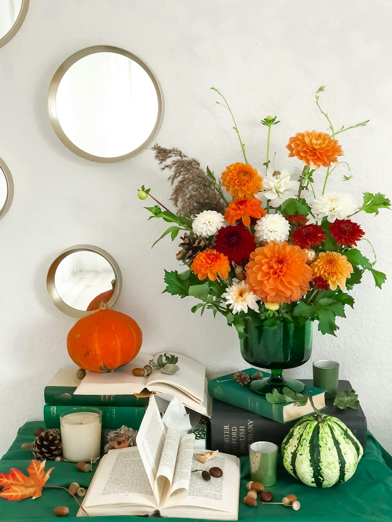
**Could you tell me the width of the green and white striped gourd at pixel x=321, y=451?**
about 0.4 feet

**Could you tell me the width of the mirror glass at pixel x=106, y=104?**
about 0.8 feet

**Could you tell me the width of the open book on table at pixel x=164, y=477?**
about 0.8 feet

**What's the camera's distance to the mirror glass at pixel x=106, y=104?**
about 4.7 feet

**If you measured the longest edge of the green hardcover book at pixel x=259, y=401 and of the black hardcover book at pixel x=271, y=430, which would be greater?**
the black hardcover book

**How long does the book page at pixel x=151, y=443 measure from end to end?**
about 0.6 feet

